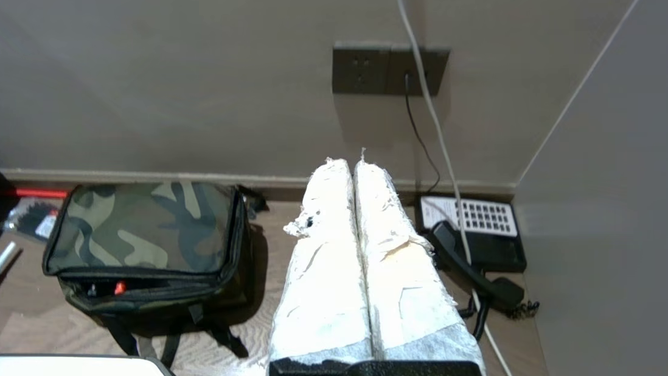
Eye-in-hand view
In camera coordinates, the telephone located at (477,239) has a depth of 834 mm.
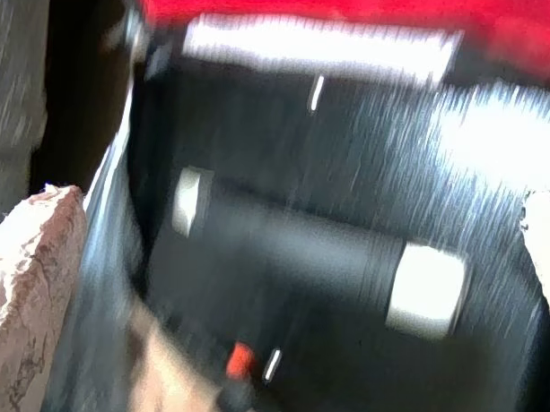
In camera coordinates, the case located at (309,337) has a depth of 313 mm.
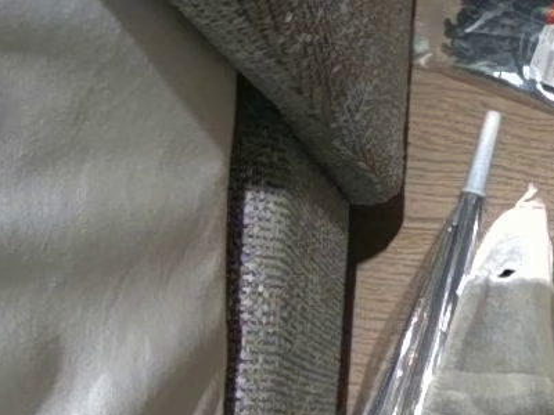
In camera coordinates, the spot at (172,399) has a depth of 288 mm.
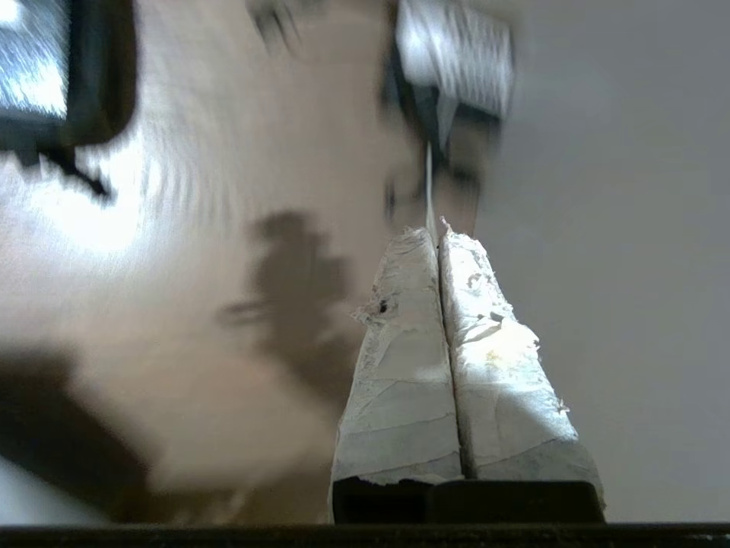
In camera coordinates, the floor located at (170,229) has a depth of 703 mm.
